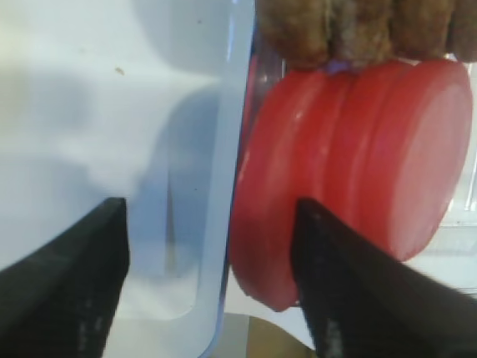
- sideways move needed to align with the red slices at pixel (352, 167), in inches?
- right by 1.7 in
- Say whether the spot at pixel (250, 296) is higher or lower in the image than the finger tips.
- lower
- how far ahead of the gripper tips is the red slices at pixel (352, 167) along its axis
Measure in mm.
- 7 mm
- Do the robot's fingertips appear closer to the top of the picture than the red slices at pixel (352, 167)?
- no
